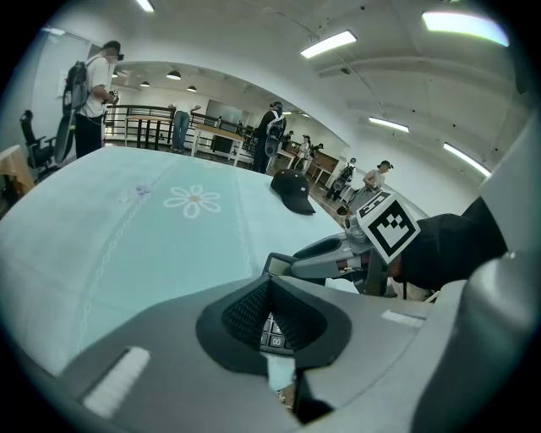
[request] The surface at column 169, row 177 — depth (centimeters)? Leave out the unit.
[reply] 34.8
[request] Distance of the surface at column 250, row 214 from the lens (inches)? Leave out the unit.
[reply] 14.0
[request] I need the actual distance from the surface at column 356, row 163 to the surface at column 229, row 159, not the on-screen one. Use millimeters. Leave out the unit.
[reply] 4532
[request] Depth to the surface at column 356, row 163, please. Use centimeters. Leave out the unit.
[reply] 416.1
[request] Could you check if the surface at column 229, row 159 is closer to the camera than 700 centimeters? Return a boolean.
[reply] true
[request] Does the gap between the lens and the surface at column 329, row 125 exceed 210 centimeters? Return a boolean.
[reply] true
